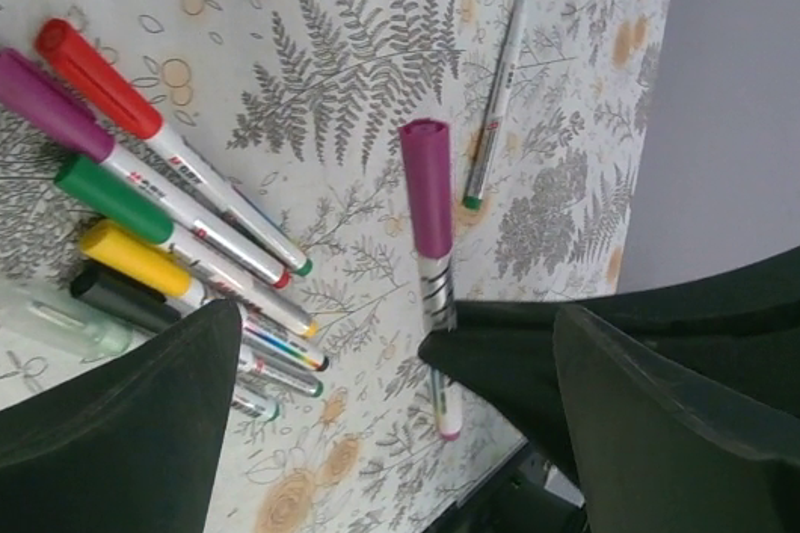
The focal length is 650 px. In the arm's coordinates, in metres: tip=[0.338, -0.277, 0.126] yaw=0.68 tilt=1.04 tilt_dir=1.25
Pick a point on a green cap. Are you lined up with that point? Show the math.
Green cap: pixel (83, 178)
Where the gripper would land if it went straight down: (130, 218)
Gap right in the image ≈ -0.012 m
Gap up in the image ≈ 0.016 m
Image right, in the arm's axes = (cos(yaw), sin(yaw)) = (cos(0.68), sin(0.68)) = (0.778, 0.629)
Image up, in the arm's axes = (-sin(yaw), cos(yaw)) = (-0.629, 0.778)
Move = gap right * image right + gap up * image up = -0.012 * (0.778, 0.629) + 0.016 * (-0.629, 0.778) = (-0.019, 0.005) m
New position = tip + move = (0.338, -0.277) + (-0.019, 0.005) = (0.319, -0.272) m
Distance to move = sqrt((-0.019)^2 + 0.005^2) = 0.01965 m
Lined up (within 0.02 m)? 0.01965 < 0.02, so yes
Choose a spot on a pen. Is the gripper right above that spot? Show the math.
Pen: pixel (79, 64)
Where the gripper would land if it went straight down: (130, 218)
Gap right in the image ≈ -0.007 m
Gap up in the image ≈ 0.048 m
Image right, in the arm's axes = (cos(yaw), sin(yaw)) = (cos(0.68), sin(0.68)) = (0.778, 0.629)
Image up, in the arm's axes = (-sin(yaw), cos(yaw)) = (-0.629, 0.778)
Move = gap right * image right + gap up * image up = -0.007 * (0.778, 0.629) + 0.048 * (-0.629, 0.778) = (-0.036, 0.033) m
New position = tip + move = (0.338, -0.277) + (-0.036, 0.033) = (0.302, -0.244) m
Distance to move = sqrt((-0.036)^2 + 0.033^2) = 0.049 m
Lined up (within 0.02 m)? 0.049 >= 0.02, so no
